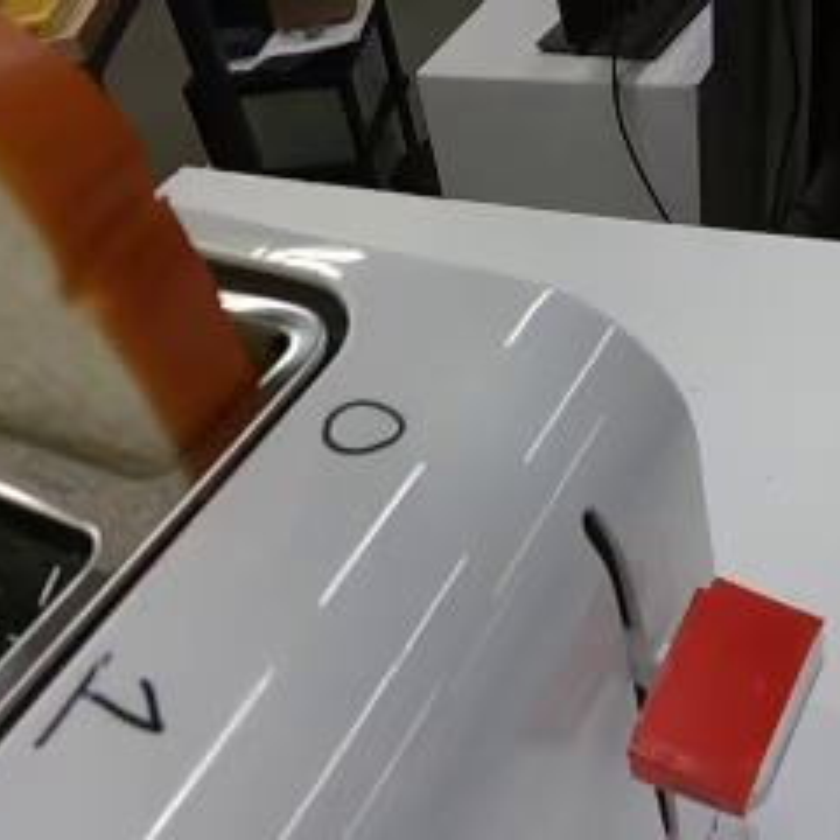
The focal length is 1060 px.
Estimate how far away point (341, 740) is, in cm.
12.9
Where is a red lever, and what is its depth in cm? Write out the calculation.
Position in the image: (722, 694)
Edge pixels: (684, 795), (770, 599)
Apparent span = sqrt((770 - 684)^2 + (795 - 599)^2) = 214 px
Real span ≈ 3.4 cm
Depth = focal length * real span / apparent span = 1060 * 3.4 / 214 = 16.8 cm
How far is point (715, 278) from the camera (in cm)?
52.6
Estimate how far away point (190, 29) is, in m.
1.659
